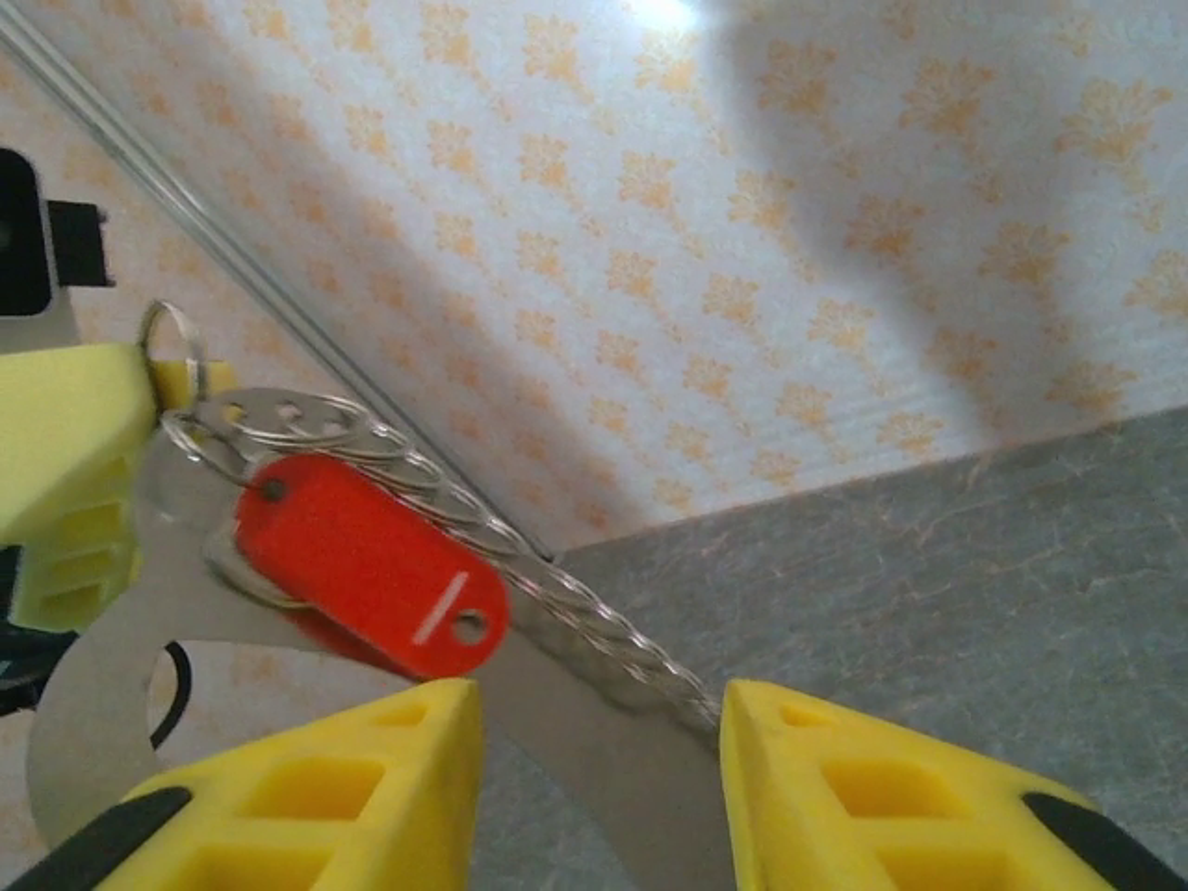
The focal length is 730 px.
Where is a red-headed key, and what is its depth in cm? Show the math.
Location: (362, 557)
Edges: (256, 486), (494, 652)
Size in pixels = sqrt((494 - 256)^2 + (652 - 486)^2) = 290 px
True size: about 4.7 cm
Distance from the camera = focal length * true size / size in pixels = 730 * 4.7 / 290 = 11.8 cm
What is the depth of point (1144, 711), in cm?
39.2
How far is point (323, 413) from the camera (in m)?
0.129
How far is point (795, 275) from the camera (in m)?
0.591
